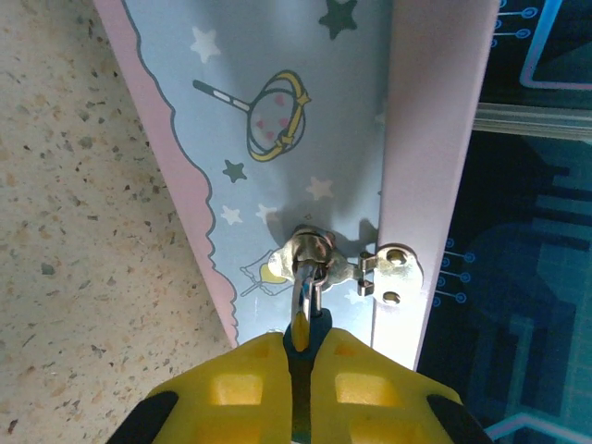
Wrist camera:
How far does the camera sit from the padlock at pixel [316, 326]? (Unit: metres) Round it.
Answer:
0.09
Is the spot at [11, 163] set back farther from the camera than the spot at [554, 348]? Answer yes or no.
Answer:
no
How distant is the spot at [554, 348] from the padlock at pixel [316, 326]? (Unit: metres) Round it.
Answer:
0.65
